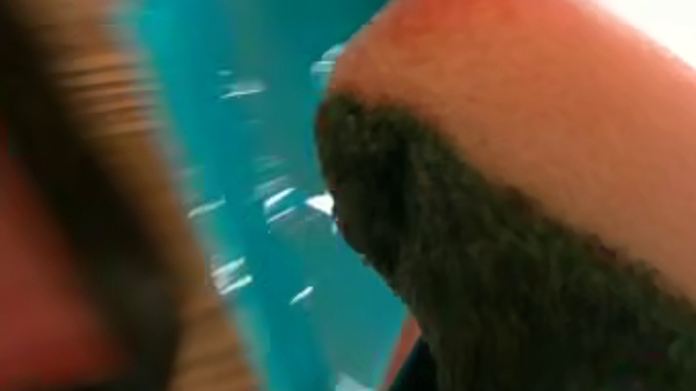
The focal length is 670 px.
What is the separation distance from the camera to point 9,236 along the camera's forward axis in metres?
0.216

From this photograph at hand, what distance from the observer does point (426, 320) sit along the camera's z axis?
0.072 metres

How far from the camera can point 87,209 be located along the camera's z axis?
8.16 inches

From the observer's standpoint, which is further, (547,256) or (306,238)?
(306,238)

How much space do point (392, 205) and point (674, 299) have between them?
30 millimetres

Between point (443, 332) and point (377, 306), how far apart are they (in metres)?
0.148

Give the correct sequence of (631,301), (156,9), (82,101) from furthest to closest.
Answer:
(82,101) > (156,9) > (631,301)

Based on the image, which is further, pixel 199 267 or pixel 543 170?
pixel 199 267

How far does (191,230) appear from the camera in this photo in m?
0.208

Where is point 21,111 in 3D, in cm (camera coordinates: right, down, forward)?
(-8.5, -2.3, 19.2)

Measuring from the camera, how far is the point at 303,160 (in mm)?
191

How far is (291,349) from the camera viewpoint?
218mm

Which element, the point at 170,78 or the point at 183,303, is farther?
the point at 183,303

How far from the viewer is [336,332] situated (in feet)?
0.730

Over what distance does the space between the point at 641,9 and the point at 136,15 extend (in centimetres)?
12.5

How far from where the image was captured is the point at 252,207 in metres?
0.194

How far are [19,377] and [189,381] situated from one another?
0.179 feet

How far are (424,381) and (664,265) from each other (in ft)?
0.101

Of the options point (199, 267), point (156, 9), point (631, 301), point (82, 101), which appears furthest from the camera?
point (199, 267)

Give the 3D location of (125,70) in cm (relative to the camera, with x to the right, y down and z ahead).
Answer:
(-5.6, -3.3, 18.2)

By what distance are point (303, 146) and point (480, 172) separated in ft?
0.417

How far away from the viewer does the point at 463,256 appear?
0.067 meters

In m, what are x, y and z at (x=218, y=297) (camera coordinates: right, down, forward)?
(-0.039, 0.032, 0.223)
